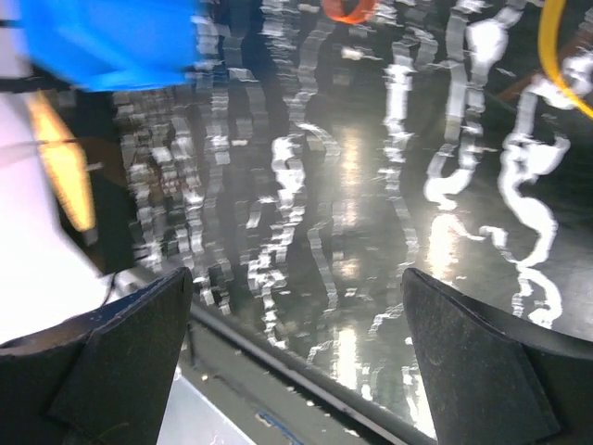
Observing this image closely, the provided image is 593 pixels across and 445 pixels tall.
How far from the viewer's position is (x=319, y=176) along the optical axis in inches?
10.61

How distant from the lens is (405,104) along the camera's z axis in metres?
0.21

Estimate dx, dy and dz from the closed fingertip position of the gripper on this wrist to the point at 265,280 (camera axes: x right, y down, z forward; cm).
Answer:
(-3.1, 3.2, 19.9)

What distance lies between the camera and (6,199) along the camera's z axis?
25.19 inches

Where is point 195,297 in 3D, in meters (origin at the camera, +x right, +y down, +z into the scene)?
(-0.134, 0.091, 0.466)

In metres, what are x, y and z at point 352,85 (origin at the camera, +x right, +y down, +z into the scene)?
(0.033, -0.090, 0.231)

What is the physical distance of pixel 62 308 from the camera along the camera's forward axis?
747 millimetres

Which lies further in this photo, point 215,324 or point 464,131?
point 215,324

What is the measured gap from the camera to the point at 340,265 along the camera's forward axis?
27.6 centimetres

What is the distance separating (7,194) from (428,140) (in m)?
0.73

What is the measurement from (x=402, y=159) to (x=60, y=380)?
199mm

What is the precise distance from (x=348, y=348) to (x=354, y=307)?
4.0 cm

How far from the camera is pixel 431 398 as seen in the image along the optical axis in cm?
11.5

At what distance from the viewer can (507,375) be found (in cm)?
7.3

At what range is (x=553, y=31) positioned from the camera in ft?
0.51

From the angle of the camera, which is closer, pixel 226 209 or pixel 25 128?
pixel 226 209

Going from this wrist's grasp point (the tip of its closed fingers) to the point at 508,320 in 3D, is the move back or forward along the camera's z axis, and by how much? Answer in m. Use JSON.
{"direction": "back", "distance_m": 0.061}

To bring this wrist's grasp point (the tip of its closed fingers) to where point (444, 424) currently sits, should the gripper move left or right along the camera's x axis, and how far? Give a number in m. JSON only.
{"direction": "right", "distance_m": 0.044}

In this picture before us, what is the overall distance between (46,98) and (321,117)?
0.37 m

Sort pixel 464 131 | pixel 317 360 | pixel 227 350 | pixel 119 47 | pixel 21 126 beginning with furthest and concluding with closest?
pixel 21 126 > pixel 227 350 > pixel 317 360 > pixel 119 47 > pixel 464 131

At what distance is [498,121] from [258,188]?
199mm

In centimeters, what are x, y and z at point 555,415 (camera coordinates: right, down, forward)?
(4.4, 3.3, 6.2)

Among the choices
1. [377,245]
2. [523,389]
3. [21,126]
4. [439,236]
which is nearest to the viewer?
[523,389]

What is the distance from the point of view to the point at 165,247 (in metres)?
0.49

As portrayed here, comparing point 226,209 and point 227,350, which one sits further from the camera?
point 227,350

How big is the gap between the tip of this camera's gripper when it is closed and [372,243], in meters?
0.11

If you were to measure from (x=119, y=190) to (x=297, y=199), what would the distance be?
301 mm
